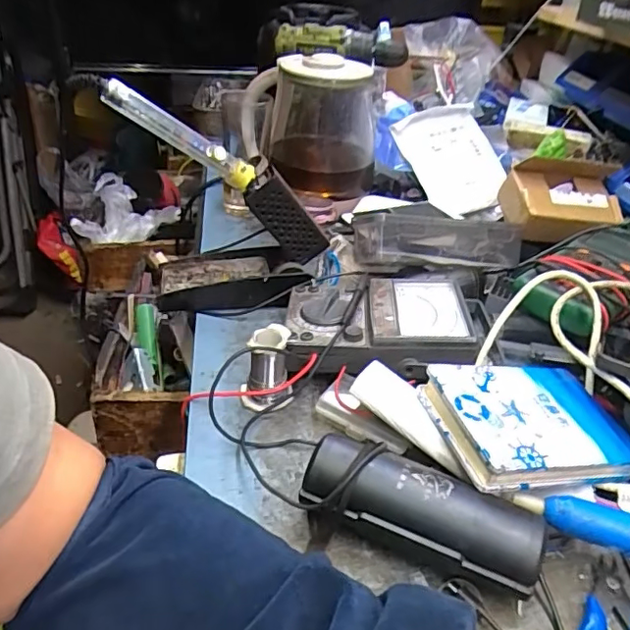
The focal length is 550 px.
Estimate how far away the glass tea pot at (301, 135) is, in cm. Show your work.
Endpoints: (320, 52), (320, 197)
Real span ≈ 19.2 cm
Apparent span = 197 − 52 = 145 px
Depth = focal length × real span ÷ apparent span = 550 × 19.2 ÷ 145 = 72.8 cm
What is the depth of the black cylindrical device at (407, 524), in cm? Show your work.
Endpoints: (306, 465), (540, 567)
Real span ≈ 16.6 cm
Apparent span = √((540 − 306)² + (567 − 465)²) = 255 px
Depth = focal length × real span ÷ apparent span = 550 × 16.6 ÷ 255 = 35.8 cm
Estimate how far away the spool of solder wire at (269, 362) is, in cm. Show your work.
Endpoints: (266, 325), (266, 408)
Real span ≈ 6.8 cm
Apparent span = 408 − 325 = 83 px
Depth = focal length × real span ÷ apparent span = 550 × 6.8 ÷ 83 = 45.1 cm
